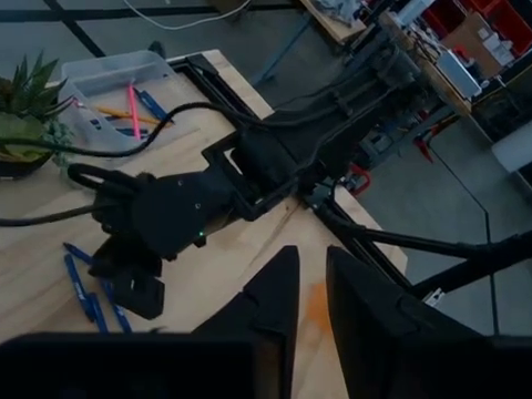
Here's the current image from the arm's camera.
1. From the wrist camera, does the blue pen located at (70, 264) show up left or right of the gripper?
Left
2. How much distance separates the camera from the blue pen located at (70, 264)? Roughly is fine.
Roughly 17 inches
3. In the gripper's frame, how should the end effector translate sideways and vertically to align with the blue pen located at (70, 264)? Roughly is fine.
Left 11 inches and down 6 inches
